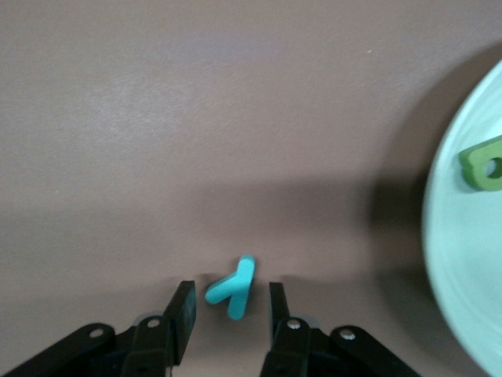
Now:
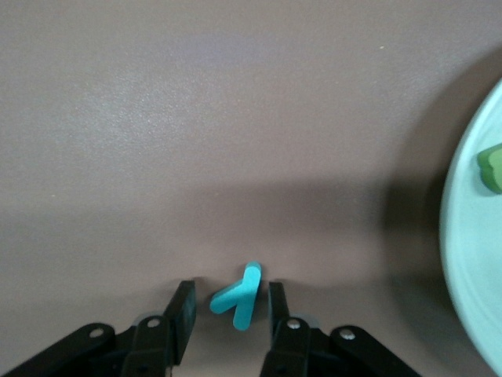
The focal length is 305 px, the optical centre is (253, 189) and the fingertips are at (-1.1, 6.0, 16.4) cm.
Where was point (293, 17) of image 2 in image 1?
[285, 22]
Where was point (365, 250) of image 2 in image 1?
[353, 244]
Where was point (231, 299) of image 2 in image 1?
[225, 290]
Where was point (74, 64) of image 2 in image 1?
[76, 66]
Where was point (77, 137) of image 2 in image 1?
[79, 136]
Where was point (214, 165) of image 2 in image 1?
[210, 163]
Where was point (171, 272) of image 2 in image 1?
[169, 265]
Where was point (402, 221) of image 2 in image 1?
[389, 217]
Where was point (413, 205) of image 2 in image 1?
[400, 201]
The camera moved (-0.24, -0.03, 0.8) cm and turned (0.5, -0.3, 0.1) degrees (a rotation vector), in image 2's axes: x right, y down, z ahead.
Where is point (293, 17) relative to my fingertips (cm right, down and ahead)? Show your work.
Same point in image 1: (285, 22)
Lens distortion: small
Without the rotation = (285, 22) rotated by (-0.5, 0.3, -0.1) degrees = (286, 25)
Shift in y = 25 - 17 = 8 px, too small to triangulate
Depth by eye ≈ 14.8 cm
Right of the camera = (x - centre x) · depth / focal length = (293 - 253) · 14.8 / 305 = 1.9 cm
Down from the camera = (y - centre y) · depth / focal length = (17 - 189) · 14.8 / 305 = -8.3 cm
From the fingertips = (right, down, depth) - fingertips = (1.9, -8.3, 14.8) - (-1.1, 6.0, 16.4) = (3.0, -14.3, -1.6) cm
Would the fingertips close on that exact spot? no
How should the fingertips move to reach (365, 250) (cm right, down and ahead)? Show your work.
Same point in image 1: (353, 244)
Lens distortion: small
Without the rotation = (353, 244) rotated by (-0.5, 0.3, -0.1) degrees = (355, 247)
Shift in x = 355 - 365 = -10 px
Pixels from centre = 355 - 253 = 102 px
Depth = (focal length · move right - pixels from centre · move ahead) / shift = (305 · (-0.24) - 102 · 0.8) / (-10) = (-73.2 - 81.6) / (-10) = -154.8 / (-10) = 15.5 cm
Right of the camera = (x - centre x) · depth / focal length = (365 - 253) · 15.5 / 305 = 5.7 cm
Down from the camera = (y - centre y) · depth / focal length = (250 - 189) · 15.5 / 305 = 3.1 cm
From the fingertips = (right, down, depth) - fingertips = (5.7, 3.1, 15.5) - (-1.1, 6.0, 16.4) = (6.8, -2.9, -0.9) cm
Would the fingertips close on that exact spot? no
